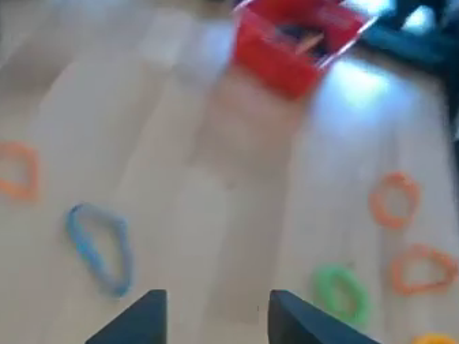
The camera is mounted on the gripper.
the red basket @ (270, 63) gripper-relative location: 0.087 m to the right / 0.065 m up / 0.393 m forward
